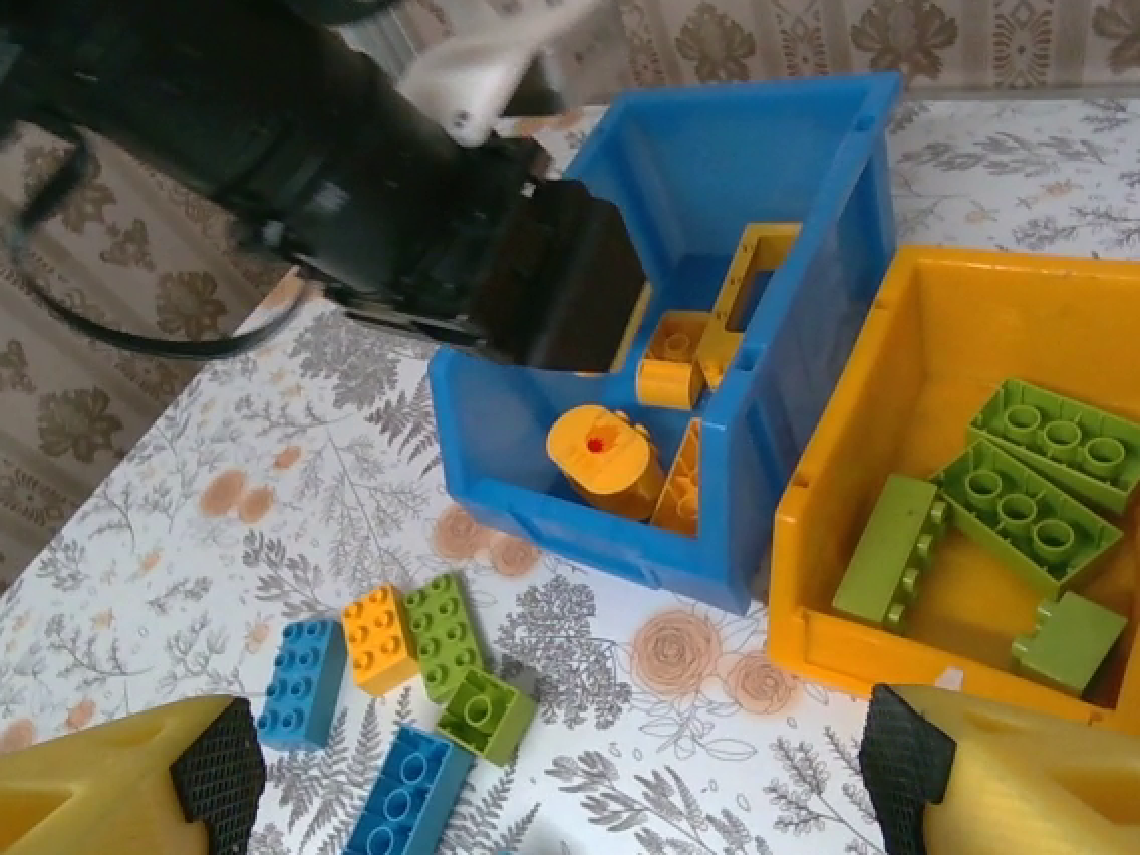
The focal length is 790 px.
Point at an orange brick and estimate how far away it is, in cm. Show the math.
Position in the image: (382, 655)
Endpoints: (363, 597), (392, 689)
Apparent span = sqrt((392 - 363)^2 + (689 - 597)^2) = 96 px
Real span ≈ 5.1 cm
Distance = focal length * real span / apparent span = 790 * 5.1 / 96 = 42.0 cm
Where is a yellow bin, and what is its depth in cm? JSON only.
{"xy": [962, 320], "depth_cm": 33.7}
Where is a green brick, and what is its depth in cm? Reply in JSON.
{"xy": [1082, 448], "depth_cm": 30.7}
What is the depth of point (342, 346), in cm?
60.7
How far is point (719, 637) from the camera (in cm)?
34.8
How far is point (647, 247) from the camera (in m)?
0.47
